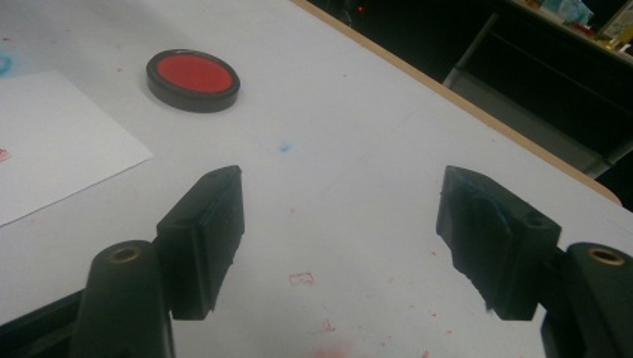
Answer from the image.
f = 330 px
Input: How far does the spot at [247, 93] lie from the point of view of this shot? Answer in a sentence.
Output: From the viewpoint of this photo, the spot at [247, 93] is 279 mm away.
Input: Tell me how far into the scene the spot at [69, 322] sits, measured from the camera. Answer in a sentence.
Output: The spot at [69, 322] sits 62 mm from the camera.
Input: Let me know the depth of the spot at [618, 163]. Answer in a sentence.
Output: Measured from the camera, the spot at [618, 163] is 1324 mm away.
Input: How far off is the spot at [551, 276] from whoever took this picture? Answer in a sentence.
Output: The range from the camera to the spot at [551, 276] is 66 mm.
Input: What depth would a depth sensor at the camera report for the spot at [38, 99]? Answer in a sentence.
Output: Along the camera's viewing axis, the spot at [38, 99] is 198 mm out.
